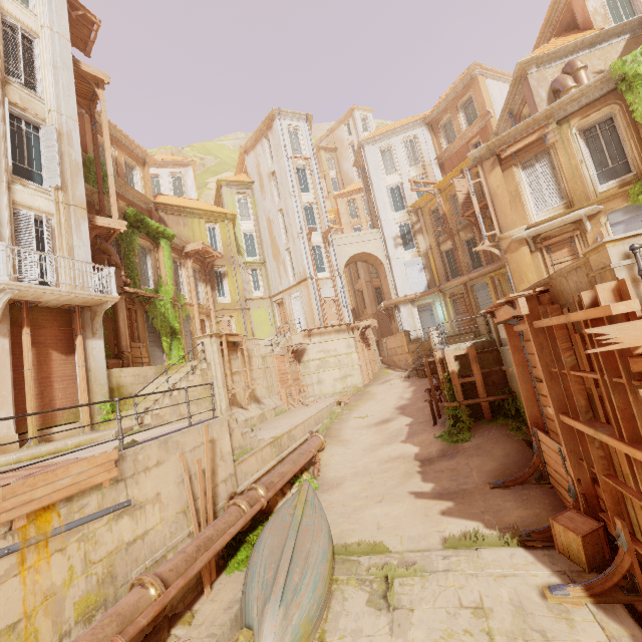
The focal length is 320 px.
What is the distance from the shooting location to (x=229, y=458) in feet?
28.9

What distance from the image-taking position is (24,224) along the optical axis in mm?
10820

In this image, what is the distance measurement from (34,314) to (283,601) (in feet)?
36.6

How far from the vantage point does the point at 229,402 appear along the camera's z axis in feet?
48.6

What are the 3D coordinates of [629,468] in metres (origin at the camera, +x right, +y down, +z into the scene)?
(4.29, 2.06, 4.46)

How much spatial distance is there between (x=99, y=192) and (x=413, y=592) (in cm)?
1926

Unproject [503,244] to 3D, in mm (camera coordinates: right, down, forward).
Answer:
(8694, -3664, 15328)

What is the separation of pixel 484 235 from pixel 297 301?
16.6 metres

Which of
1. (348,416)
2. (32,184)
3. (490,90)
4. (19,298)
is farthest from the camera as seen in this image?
(490,90)

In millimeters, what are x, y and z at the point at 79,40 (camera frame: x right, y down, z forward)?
(-12495, -14521, 16625)

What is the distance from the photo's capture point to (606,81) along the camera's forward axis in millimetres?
12578

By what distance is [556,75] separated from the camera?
52.1 feet

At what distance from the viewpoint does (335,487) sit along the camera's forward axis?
1074cm

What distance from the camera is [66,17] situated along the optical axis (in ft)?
45.3

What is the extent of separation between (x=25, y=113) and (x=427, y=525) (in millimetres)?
18603

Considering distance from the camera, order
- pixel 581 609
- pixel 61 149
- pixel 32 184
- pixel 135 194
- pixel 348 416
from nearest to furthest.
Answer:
pixel 581 609
pixel 32 184
pixel 61 149
pixel 348 416
pixel 135 194

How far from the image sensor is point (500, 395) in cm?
1095

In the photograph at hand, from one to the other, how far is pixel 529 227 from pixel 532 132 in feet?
13.4

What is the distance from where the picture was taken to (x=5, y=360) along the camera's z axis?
30.0ft

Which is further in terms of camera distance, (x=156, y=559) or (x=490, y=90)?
(x=490, y=90)

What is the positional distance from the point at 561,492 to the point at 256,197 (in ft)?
106

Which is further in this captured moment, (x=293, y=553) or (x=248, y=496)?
(x=248, y=496)

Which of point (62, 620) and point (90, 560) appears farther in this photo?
point (90, 560)
